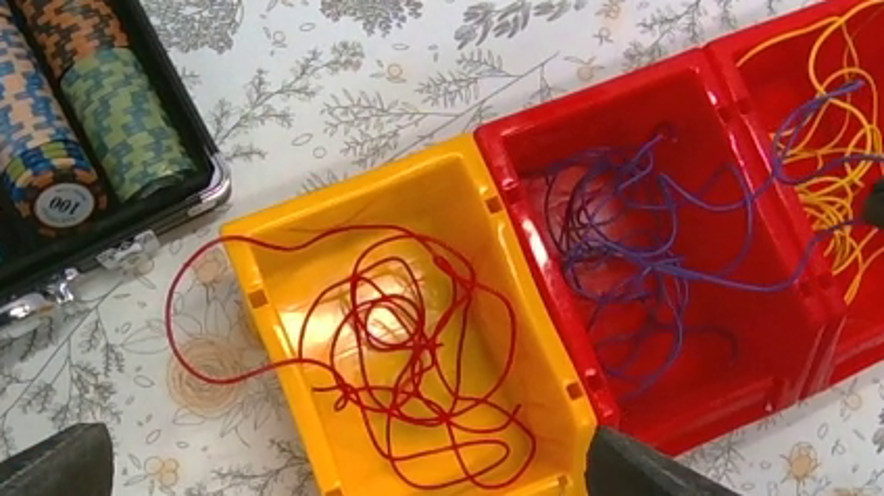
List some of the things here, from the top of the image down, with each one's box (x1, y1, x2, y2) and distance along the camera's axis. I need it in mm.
1. red plastic bin: [475, 50, 840, 454]; 414 mm
2. red string: [165, 225, 536, 490]; 421 mm

